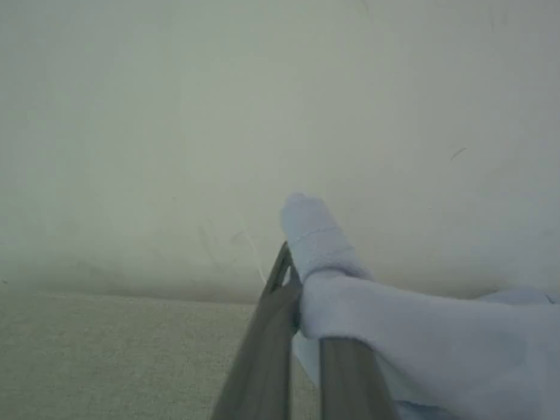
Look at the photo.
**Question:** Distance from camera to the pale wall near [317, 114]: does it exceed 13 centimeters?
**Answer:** Yes.

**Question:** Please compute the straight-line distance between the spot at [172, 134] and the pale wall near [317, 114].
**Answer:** About 13.3 centimeters.

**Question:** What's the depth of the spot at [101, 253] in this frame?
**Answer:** About 39.8 centimeters.

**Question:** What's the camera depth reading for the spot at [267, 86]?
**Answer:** About 24.0 centimeters.

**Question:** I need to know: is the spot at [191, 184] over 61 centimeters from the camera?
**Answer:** No.

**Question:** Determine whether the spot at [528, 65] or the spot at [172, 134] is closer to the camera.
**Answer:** The spot at [528, 65].

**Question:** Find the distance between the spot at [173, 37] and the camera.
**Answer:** About 22.7 centimeters.

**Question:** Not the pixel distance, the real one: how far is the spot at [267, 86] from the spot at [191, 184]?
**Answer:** About 13.1 centimeters.

